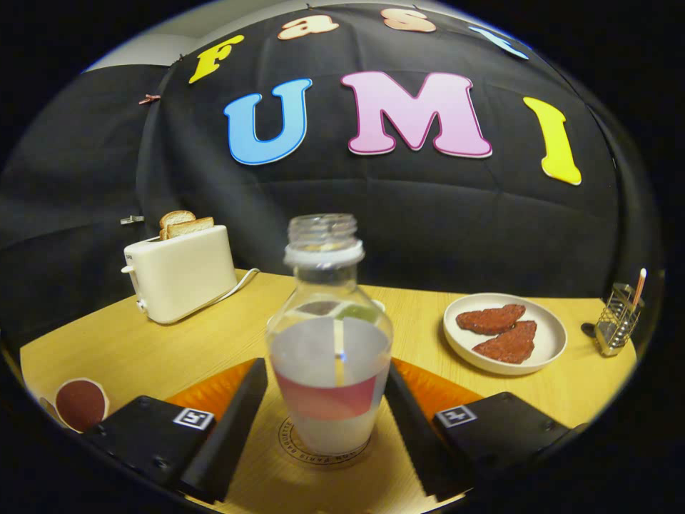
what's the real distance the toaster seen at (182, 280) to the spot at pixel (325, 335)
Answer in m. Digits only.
0.383
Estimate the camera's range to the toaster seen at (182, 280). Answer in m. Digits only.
0.348
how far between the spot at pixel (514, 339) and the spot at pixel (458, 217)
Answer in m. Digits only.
0.347
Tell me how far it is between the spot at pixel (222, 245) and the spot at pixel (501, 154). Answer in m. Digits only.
0.686
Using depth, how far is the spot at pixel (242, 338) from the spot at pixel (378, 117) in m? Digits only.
0.609
